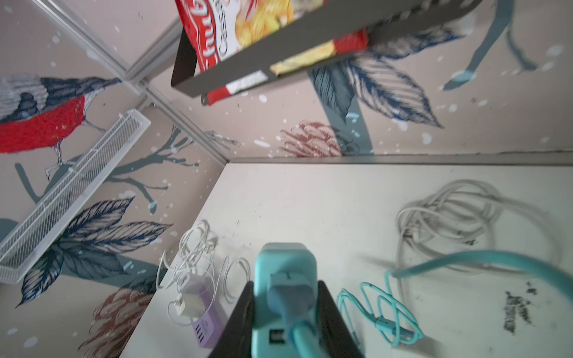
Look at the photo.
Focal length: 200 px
What is the distance between the camera and the teal charger at x=283, y=260? A rough figure will do. approximately 81 mm
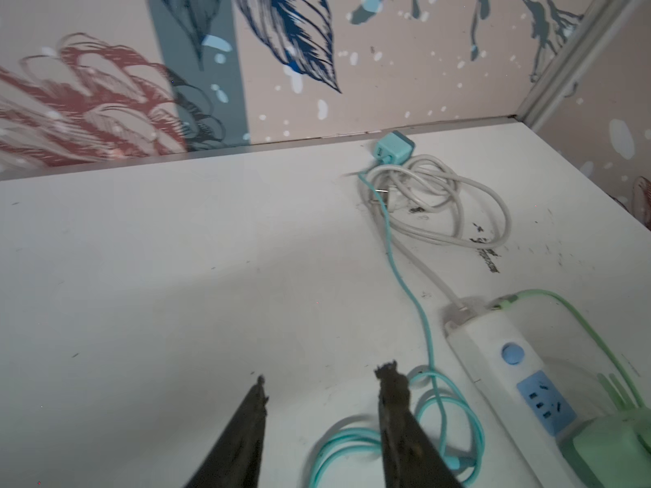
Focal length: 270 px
What is the distance between the camera and the bare table at x=121, y=296? A rough figure will do. approximately 238 mm
